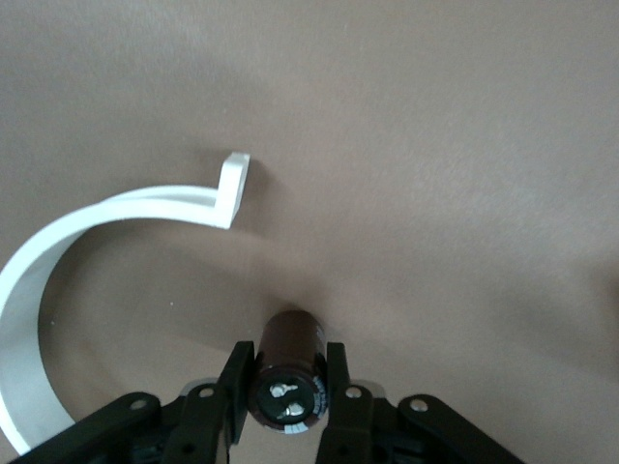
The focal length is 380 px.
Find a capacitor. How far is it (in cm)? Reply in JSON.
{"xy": [286, 400], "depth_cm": 13.3}
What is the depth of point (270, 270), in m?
0.169
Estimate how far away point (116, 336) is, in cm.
17.6
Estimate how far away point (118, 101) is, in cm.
15.0
